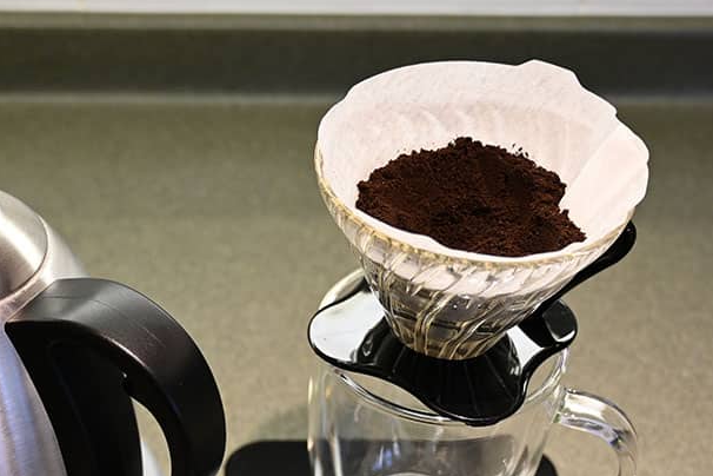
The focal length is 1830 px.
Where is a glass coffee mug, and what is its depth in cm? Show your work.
Position in the image: (448, 469)
Edges: (313, 475), (635, 461)
Size in the image = sqrt((635 - 313)^2 + (475 - 461)^2) = 322 px
Actual size: about 14.3 cm
Depth = focal length * actual size / size in the image = 1830 * 14.3 / 322 = 81.3 cm
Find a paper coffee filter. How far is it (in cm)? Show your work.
Position in the image: (486, 114)
Edges: (355, 246), (618, 119)
Size in the image = sqrt((618 - 355)^2 + (246 - 119)^2) = 292 px
Actual size: about 11.3 cm
Depth = focal length * actual size / size in the image = 1830 * 11.3 / 292 = 70.8 cm
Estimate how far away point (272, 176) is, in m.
1.074
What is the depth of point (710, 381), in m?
0.940
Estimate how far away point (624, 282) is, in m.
1.005
